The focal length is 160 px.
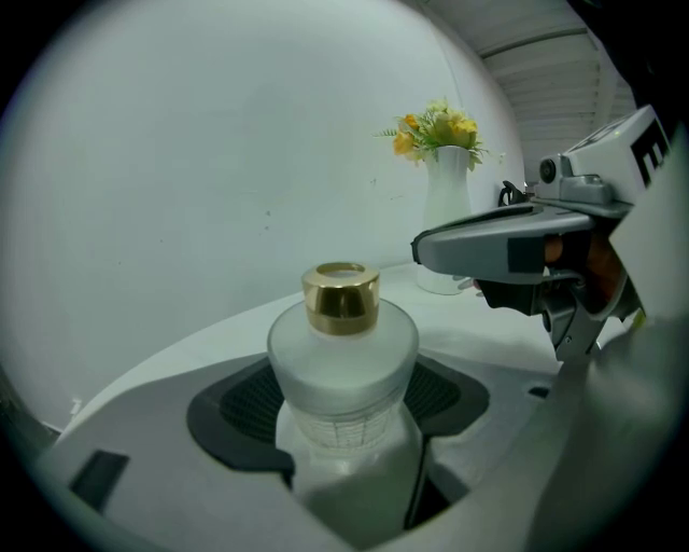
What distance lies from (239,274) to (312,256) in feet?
0.51

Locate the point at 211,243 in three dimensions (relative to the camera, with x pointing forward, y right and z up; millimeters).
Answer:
(256, -256, 59)

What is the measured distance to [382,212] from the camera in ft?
1.31

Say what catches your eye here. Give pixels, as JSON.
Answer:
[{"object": "bottle", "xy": [342, 355]}]

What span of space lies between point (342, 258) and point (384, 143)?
0.32 m

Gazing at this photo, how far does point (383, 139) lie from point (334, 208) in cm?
24.1

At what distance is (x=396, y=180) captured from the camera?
1.286 ft

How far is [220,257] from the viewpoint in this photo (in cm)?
26.8

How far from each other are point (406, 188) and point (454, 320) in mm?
369

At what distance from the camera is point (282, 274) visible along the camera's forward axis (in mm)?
329

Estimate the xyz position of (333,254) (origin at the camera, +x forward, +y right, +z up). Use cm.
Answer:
(37.0, -2.8, 4.4)

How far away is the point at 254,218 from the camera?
0.28m

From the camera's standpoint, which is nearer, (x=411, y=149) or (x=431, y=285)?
(x=411, y=149)

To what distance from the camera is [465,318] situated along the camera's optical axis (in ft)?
0.71

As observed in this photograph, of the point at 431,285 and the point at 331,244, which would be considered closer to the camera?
the point at 431,285

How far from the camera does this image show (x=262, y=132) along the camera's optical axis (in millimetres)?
246

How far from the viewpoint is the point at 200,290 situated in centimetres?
25.9

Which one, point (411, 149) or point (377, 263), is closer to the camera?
point (411, 149)
